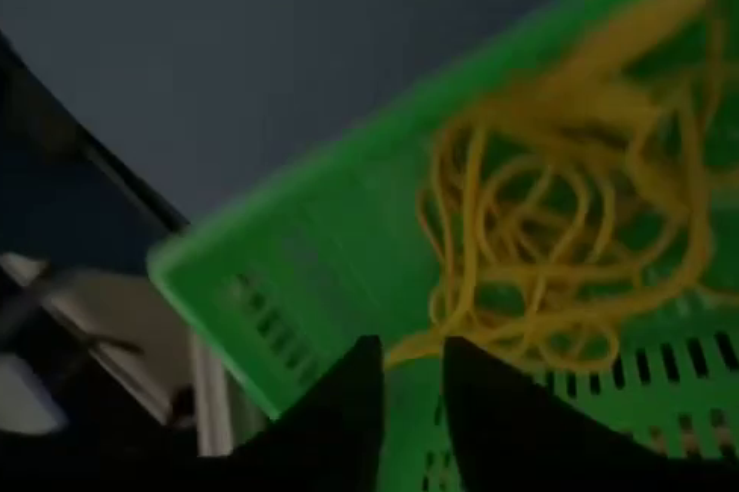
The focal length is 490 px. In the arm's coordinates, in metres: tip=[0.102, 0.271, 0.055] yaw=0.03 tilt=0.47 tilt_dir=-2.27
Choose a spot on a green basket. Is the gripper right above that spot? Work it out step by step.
Green basket: pixel (308, 315)
Where the gripper would land: (457, 242)
Error right in the image ≈ -0.042 m
Error up in the image ≈ -0.028 m
Image right, in the arm's axes = (cos(yaw), sin(yaw)) = (cos(0.03), sin(0.03)) = (1.000, 0.030)
Image up, in the arm's axes = (-sin(yaw), cos(yaw)) = (-0.030, 1.000)
Move = error right × image right + error up × image up = -0.042 × (1.000, 0.030) + (-0.028) × (-0.030, 1.000) = (-0.041, -0.029) m
Target = tip + move = (0.102, 0.271) + (-0.041, -0.029) = (0.061, 0.242) m
Length of the move = √((-0.041)² + (-0.029)²) = 0.050 m
Lined up (within 0.02 m)? 0.050 ≥ 0.02, so no
